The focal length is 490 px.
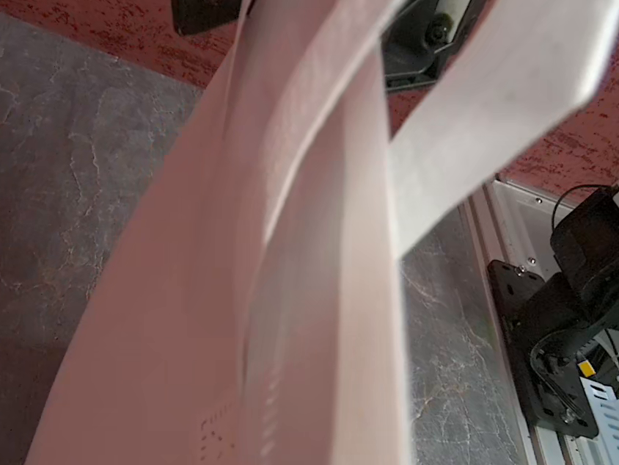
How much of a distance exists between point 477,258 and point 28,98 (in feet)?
1.727

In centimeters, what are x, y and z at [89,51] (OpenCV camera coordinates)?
(-27.3, -20.5, 61.4)

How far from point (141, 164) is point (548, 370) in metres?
0.441

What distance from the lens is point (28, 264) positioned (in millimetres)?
367

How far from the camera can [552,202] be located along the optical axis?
79.7cm

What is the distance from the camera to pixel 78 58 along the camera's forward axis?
595 millimetres

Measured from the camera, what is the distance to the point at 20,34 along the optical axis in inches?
23.02

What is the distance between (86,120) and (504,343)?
0.485 metres

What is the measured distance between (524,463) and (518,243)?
1.022 ft

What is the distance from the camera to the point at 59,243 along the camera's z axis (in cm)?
39.2

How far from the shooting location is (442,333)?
1.628 feet

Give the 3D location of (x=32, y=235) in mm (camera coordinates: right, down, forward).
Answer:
(-229, 2, 387)

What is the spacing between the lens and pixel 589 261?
443 millimetres

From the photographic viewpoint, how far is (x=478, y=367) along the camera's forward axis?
480 millimetres

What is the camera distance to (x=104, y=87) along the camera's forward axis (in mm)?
573

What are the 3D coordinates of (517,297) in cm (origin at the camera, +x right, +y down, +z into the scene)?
(22.4, 7.1, 56.6)
